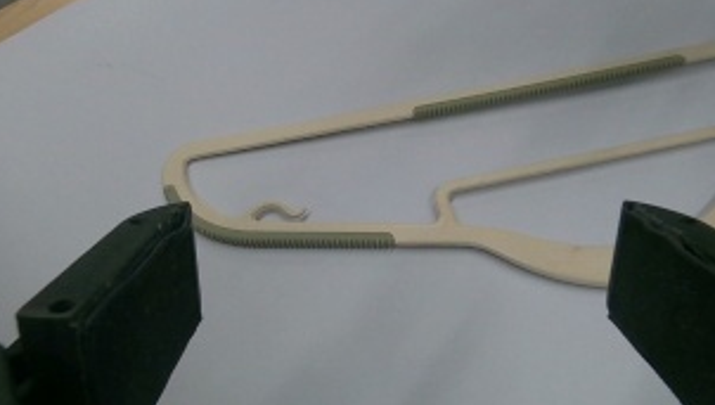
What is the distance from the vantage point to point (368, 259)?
0.736 feet

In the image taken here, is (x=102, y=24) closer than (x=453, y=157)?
No

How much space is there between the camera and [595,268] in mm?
209

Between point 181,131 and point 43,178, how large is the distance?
0.076 m

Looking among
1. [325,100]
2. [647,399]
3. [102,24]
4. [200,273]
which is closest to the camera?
[647,399]

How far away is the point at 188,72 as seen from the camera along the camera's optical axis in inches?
12.62

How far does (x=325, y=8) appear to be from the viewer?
1.148ft

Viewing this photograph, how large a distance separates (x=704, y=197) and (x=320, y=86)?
0.200 m

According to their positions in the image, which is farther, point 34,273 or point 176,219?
point 34,273

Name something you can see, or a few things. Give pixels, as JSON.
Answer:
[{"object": "hanger", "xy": [548, 254]}]

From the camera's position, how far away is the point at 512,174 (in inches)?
9.64

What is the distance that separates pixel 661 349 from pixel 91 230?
9.59 inches

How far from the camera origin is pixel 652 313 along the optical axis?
8.6 centimetres

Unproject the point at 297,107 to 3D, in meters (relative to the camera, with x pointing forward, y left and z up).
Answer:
(0.290, 0.034, 0.054)

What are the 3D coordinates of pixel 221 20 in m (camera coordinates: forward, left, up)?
(0.354, 0.095, 0.127)

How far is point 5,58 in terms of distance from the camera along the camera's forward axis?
349 millimetres

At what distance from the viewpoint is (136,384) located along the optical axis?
0.075 metres

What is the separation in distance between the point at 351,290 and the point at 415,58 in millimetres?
157
